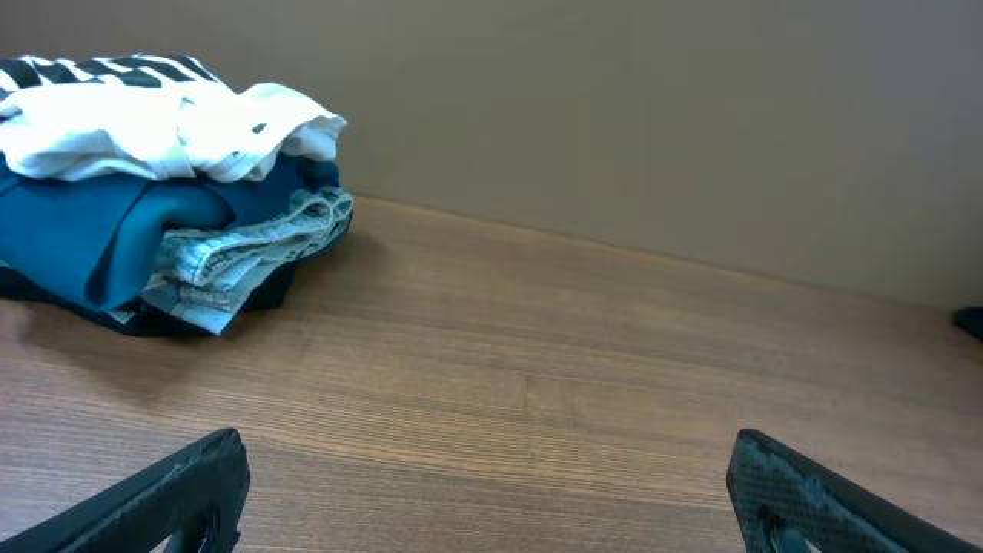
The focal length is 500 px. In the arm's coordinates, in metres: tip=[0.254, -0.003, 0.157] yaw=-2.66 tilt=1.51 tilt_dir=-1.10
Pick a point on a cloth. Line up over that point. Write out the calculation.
Cloth: pixel (86, 129)
Where the gripper would land: below the picture
Gap right in the picture: about -0.226 m
Gap up in the picture: about 0.215 m
Picture right, in the arm's axes = (cos(yaw), sin(yaw)) = (cos(-2.66), sin(-2.66)) = (-0.886, -0.463)
Picture up, in the arm's axes = (-sin(yaw), cos(yaw)) = (0.463, -0.886)
Move = gap right * picture right + gap up * picture up = -0.226 * (-0.886, -0.463) + 0.215 * (0.463, -0.886) = (0.300, -0.086) m
Goal = tip + move = (0.254, -0.003) + (0.300, -0.086) = (0.554, -0.089) m
Distance to move = sqrt(0.300^2 + (-0.086)^2) = 0.312 m
Lined up already (within 0.02 m)? 0.312 >= 0.02, so no
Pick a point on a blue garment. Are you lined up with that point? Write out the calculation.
Blue garment: pixel (83, 228)
Where the gripper would land: below the picture
Gap right in the picture: about -0.204 m
Gap up in the picture: about 0.172 m
Picture right, in the arm's axes = (cos(yaw), sin(yaw)) = (cos(-2.66), sin(-2.66)) = (-0.886, -0.463)
Picture up, in the arm's axes = (-sin(yaw), cos(yaw)) = (0.463, -0.886)
Move = gap right * picture right + gap up * picture up = -0.204 * (-0.886, -0.463) + 0.172 * (0.463, -0.886) = (0.260, -0.058) m
Goal = tip + move = (0.254, -0.003) + (0.260, -0.058) = (0.514, -0.061) m
Distance to move = sqrt(0.260^2 + (-0.058)^2) = 0.266 m
Lined up (within 0.02 m)? 0.266 >= 0.02, so no
